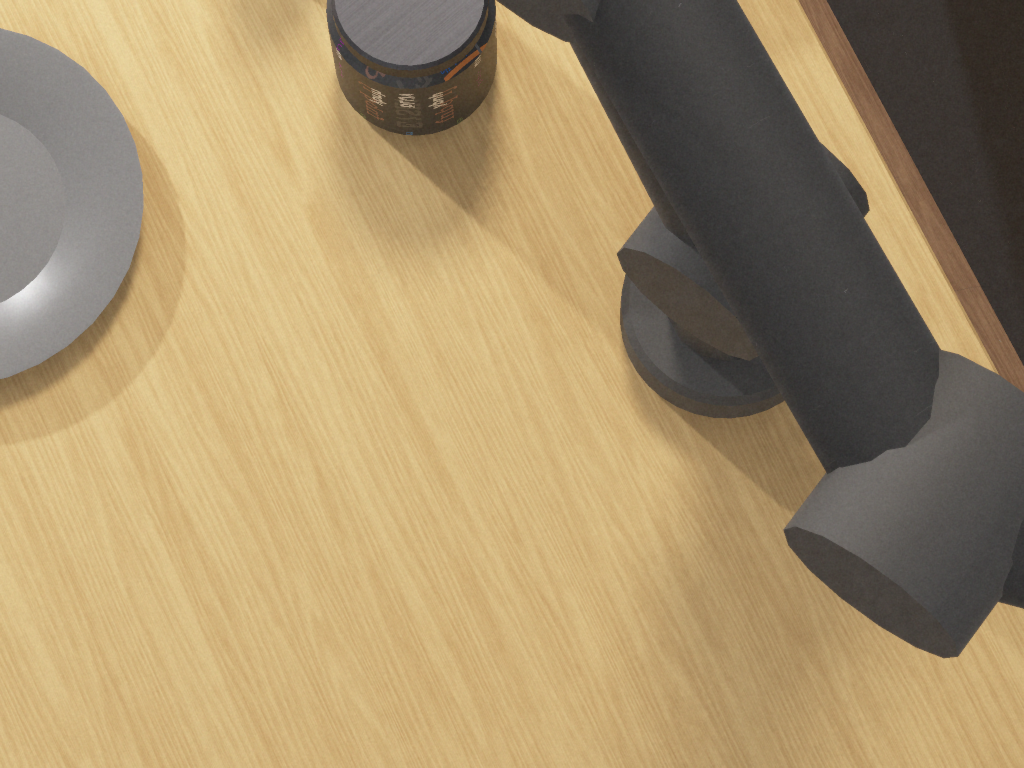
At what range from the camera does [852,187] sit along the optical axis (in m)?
1.473

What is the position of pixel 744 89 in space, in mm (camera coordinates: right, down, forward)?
(92, -117, 1217)

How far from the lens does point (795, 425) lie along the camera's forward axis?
1.633 metres

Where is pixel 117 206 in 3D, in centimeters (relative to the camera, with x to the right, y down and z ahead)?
(-21.2, -9.6, 165.1)

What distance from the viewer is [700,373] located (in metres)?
1.604

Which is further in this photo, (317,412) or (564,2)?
(317,412)

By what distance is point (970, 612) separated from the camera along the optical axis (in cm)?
120.0

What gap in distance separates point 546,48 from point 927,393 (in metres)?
0.534

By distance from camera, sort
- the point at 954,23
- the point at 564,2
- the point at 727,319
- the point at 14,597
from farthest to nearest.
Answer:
the point at 954,23, the point at 14,597, the point at 727,319, the point at 564,2

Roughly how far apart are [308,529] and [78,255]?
0.638ft

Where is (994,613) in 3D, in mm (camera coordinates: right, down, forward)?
(253, 120, 1607)

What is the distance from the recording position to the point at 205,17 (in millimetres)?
1692

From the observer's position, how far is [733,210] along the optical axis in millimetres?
1215

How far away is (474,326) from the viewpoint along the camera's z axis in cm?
164.7

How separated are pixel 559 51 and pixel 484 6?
10.8cm

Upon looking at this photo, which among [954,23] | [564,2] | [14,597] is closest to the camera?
[564,2]

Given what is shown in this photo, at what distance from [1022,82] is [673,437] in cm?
65.4

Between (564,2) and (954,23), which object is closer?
(564,2)

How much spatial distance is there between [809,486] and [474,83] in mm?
278

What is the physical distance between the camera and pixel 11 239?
165.7cm

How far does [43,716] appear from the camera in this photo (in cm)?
159.6

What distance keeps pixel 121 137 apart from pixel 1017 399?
2.066ft

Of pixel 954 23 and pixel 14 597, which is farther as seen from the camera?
pixel 954 23
